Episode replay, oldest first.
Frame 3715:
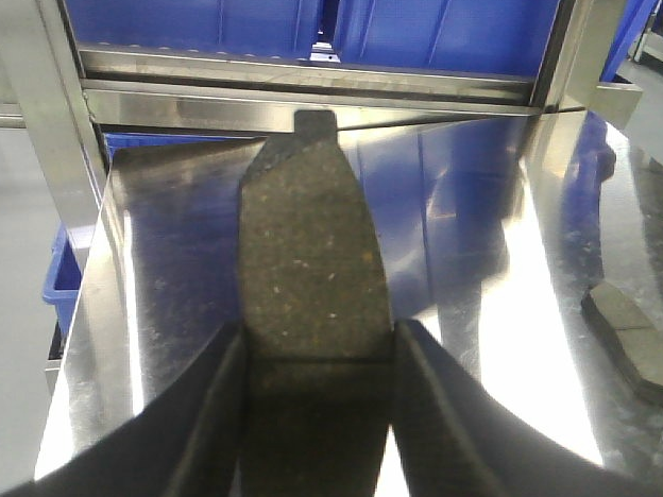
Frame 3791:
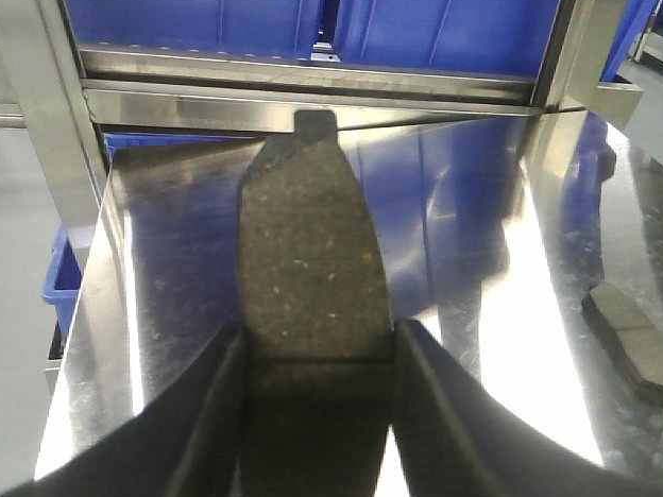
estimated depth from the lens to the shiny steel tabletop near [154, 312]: 0.41 m
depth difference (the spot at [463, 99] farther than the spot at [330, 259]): 0.59 m
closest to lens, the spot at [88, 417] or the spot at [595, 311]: The spot at [88, 417]
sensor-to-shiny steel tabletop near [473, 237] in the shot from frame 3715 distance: 0.50 m
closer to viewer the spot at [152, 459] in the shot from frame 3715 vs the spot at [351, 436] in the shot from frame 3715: The spot at [152, 459] in the shot from frame 3715
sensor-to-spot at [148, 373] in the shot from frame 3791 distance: 0.37 m
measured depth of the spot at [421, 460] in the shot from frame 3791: 0.10 m
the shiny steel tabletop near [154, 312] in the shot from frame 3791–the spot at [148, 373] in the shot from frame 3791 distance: 0.06 m
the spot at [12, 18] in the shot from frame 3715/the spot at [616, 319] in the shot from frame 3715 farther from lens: The spot at [12, 18] in the shot from frame 3715
